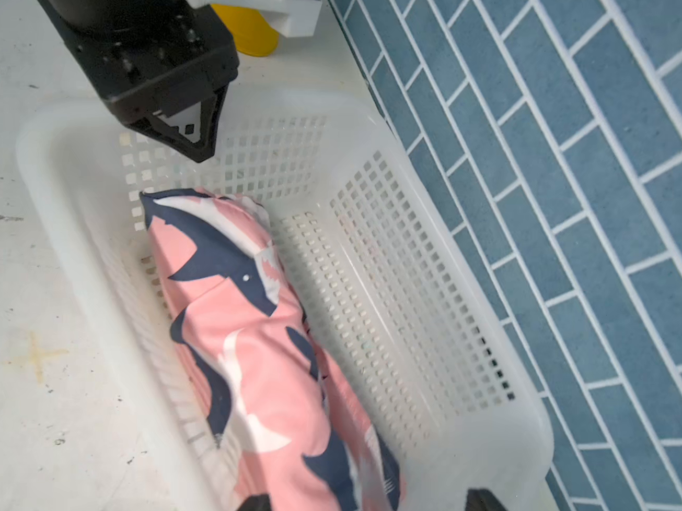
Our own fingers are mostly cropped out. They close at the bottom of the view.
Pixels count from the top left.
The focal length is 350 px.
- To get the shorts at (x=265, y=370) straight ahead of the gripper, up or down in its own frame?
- down
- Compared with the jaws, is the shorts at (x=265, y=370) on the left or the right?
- left
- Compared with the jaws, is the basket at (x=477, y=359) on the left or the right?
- right
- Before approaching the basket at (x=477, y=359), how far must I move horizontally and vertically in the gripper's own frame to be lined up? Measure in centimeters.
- right: 10.7 cm and down: 9.7 cm
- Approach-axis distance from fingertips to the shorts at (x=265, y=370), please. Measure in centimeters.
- 11.6 cm
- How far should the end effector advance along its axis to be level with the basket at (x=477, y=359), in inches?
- 7.8 in
